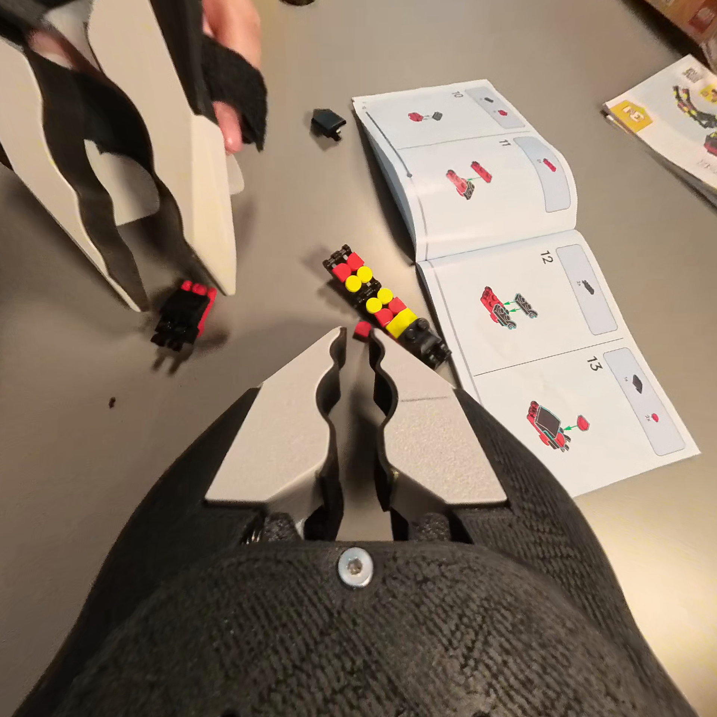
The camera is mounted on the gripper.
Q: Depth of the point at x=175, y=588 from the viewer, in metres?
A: around 0.048 metres
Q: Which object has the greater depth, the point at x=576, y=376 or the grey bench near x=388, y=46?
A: the grey bench near x=388, y=46
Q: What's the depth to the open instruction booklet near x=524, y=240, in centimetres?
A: around 17.8 centimetres
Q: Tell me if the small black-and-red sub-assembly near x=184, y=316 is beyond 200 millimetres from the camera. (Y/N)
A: N
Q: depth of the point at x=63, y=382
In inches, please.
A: around 5.5 inches
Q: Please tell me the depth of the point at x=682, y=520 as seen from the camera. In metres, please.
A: around 0.140 metres
